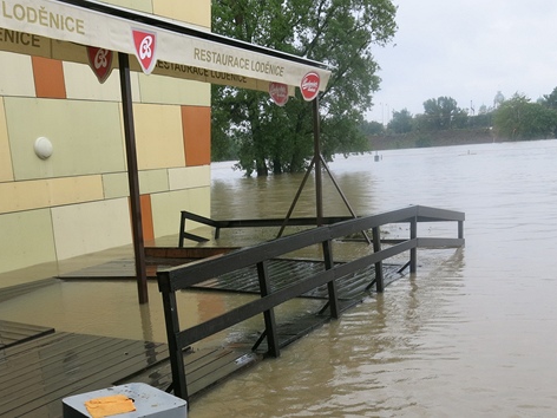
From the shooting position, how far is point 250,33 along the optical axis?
3170 centimetres

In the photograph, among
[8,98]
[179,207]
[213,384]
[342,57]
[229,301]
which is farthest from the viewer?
[342,57]

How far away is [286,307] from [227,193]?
19252 mm

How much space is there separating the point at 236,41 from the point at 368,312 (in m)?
3.01

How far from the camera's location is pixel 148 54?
162 inches

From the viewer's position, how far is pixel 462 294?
507 cm

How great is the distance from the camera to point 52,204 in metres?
7.78

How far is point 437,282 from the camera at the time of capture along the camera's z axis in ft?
18.4

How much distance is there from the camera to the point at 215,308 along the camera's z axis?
4.76 meters

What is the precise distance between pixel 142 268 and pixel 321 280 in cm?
179

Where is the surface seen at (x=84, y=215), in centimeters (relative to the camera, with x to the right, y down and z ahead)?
(-321, 11, 830)

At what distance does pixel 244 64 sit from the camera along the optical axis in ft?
17.5

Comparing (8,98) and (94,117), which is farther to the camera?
(94,117)

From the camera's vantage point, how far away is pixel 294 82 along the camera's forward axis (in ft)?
20.8

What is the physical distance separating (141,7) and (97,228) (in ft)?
13.5

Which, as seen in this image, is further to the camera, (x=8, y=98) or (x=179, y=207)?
(x=179, y=207)

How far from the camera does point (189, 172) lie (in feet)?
34.7

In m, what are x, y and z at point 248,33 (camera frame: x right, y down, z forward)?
(-1.87, -10.85, 31.66)

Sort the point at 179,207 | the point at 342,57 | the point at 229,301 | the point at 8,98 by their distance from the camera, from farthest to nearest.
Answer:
the point at 342,57, the point at 179,207, the point at 8,98, the point at 229,301

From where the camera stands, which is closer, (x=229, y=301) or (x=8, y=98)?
(x=229, y=301)

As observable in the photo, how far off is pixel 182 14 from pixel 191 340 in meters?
8.92

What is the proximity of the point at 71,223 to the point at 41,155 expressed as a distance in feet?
3.90

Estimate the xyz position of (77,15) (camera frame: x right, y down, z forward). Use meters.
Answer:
(-1.43, -1.37, 3.56)
